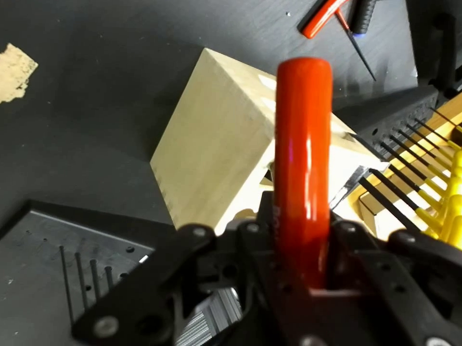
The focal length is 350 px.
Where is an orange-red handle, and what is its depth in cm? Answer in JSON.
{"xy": [301, 209], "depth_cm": 12.2}
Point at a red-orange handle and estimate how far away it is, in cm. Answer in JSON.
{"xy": [308, 29], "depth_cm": 34.9}
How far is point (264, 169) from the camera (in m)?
0.253
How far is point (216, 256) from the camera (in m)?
0.115
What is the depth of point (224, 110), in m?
0.283
